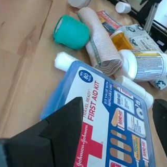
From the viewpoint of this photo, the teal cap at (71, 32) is 33 centimeters away.
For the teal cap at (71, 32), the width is 7 centimeters.
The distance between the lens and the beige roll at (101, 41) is 35 centimeters.
